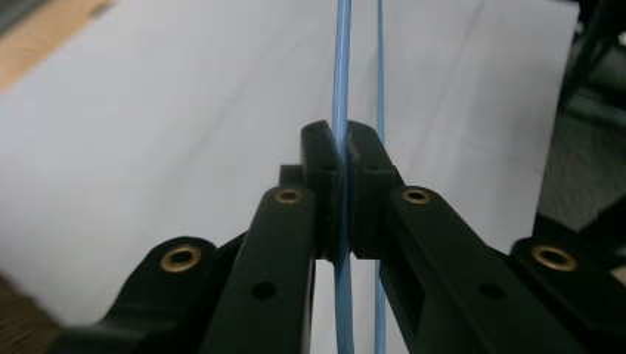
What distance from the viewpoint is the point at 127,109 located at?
1.023 ft

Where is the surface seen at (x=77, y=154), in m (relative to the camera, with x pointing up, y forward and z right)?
(0.021, 0.289, -0.214)

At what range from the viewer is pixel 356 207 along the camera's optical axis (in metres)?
0.088

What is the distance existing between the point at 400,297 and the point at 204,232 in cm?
21.3

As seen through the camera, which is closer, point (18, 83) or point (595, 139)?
point (18, 83)

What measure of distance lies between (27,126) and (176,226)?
186mm

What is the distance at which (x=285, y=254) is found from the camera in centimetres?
6.2

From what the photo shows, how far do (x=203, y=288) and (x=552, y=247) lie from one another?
7.0 centimetres

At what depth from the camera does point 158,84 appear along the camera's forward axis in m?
0.326

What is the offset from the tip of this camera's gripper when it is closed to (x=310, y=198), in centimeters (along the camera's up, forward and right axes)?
(-1.0, -2.7, -0.5)

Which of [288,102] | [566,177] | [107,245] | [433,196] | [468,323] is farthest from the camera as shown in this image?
[566,177]

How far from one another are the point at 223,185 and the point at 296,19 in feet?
0.716

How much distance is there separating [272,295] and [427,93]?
31.5cm

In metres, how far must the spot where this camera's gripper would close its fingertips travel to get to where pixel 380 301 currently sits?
0.166

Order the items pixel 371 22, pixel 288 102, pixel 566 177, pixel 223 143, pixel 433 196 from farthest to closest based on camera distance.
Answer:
1. pixel 566 177
2. pixel 371 22
3. pixel 288 102
4. pixel 223 143
5. pixel 433 196

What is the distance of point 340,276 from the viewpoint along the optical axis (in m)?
0.099

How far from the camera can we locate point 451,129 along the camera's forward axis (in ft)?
1.008

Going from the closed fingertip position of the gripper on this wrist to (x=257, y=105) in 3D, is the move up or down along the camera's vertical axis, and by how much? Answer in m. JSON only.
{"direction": "up", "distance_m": 0.066}

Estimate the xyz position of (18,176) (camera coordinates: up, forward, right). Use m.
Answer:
(0.001, 0.278, -0.257)

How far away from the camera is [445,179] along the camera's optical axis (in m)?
0.284

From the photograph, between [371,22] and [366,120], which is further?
[371,22]

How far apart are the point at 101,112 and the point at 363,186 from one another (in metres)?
0.320

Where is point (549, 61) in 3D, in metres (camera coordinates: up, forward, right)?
(0.126, 0.346, 0.258)

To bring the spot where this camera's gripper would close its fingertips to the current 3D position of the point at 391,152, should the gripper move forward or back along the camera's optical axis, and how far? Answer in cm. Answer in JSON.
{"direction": "forward", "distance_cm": 18.8}

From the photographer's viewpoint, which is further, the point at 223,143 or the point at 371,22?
the point at 371,22

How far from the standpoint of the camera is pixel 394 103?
0.320 metres

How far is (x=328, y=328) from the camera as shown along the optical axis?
23.0cm
